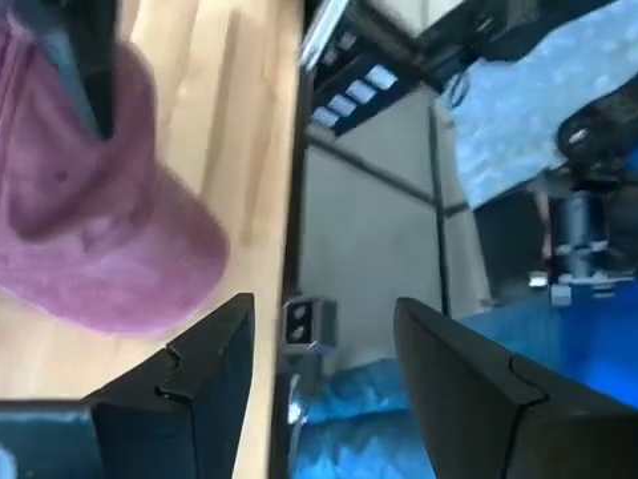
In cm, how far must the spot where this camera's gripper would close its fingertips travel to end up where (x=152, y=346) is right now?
25.3

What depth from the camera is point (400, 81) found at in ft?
2.301

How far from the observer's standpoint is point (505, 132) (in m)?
2.390

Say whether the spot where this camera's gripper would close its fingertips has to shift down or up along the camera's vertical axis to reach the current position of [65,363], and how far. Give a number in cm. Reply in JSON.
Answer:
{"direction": "down", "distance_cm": 6.3}

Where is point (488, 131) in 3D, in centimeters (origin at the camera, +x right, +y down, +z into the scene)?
(95.0, -60.8, 247.3)

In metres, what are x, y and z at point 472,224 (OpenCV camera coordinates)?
(0.885, -0.087, 2.538)

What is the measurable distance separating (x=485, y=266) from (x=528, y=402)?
100.31 inches

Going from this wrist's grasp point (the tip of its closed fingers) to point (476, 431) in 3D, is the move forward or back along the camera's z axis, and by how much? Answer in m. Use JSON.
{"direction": "back", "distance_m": 0.038}

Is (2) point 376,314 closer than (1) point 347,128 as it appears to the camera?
No

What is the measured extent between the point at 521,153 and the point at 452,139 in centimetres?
47.8

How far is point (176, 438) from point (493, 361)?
52 mm

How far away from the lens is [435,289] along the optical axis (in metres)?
2.161

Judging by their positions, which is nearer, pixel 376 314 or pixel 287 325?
pixel 287 325

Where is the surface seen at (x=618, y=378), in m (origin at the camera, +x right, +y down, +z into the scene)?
(0.415, 0.193, 0.612)

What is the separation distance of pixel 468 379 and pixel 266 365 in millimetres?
326

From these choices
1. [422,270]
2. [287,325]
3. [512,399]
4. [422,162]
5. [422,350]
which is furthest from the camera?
[422,162]

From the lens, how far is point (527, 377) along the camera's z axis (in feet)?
0.224

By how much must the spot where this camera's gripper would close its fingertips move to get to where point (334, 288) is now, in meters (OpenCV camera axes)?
(0.054, 0.172, 1.600)

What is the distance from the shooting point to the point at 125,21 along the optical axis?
381 millimetres

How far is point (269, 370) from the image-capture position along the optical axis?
37.9 cm

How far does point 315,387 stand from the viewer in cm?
36.7

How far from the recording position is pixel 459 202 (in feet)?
8.282

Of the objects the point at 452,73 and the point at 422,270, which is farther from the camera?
the point at 422,270

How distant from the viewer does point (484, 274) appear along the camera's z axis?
2468 mm

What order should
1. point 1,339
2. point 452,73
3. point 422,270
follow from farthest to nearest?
point 422,270
point 452,73
point 1,339

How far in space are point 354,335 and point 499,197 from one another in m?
1.226

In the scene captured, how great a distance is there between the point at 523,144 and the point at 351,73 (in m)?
1.917
